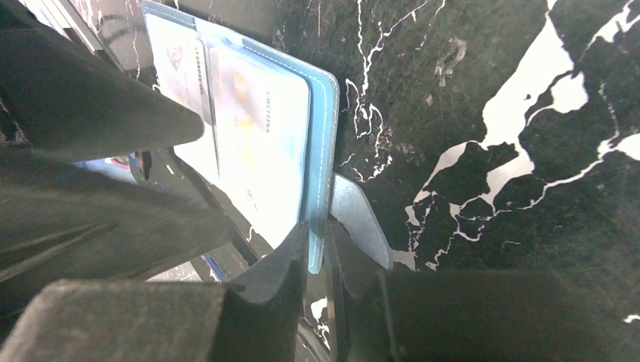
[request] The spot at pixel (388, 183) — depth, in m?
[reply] 0.120
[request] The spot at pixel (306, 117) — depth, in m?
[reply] 0.120
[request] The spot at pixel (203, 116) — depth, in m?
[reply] 0.180
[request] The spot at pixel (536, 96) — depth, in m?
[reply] 0.077
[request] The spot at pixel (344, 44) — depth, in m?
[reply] 0.111
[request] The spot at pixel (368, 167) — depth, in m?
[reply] 0.124
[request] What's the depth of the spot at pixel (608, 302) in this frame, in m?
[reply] 0.083
